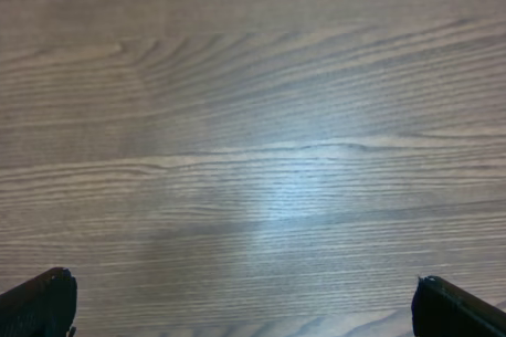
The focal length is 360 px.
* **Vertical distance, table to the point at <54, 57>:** 0 millimetres
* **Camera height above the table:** 343 millimetres
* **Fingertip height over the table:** 243 millimetres
